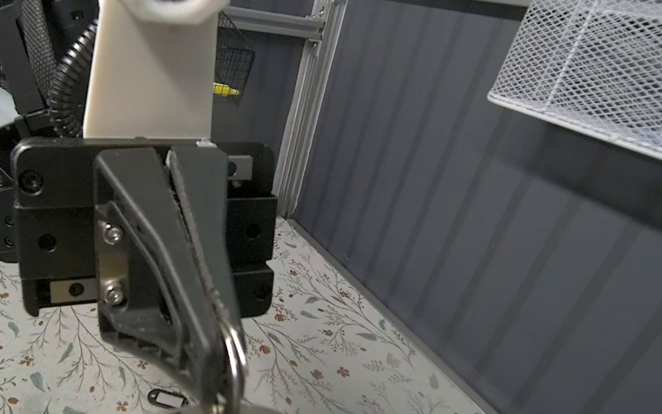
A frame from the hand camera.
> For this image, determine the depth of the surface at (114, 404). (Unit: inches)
About 16.5 inches.
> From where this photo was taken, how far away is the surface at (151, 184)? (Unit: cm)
11.8 centimetres or so.
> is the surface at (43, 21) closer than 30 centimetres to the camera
yes
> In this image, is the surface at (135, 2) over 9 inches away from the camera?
no
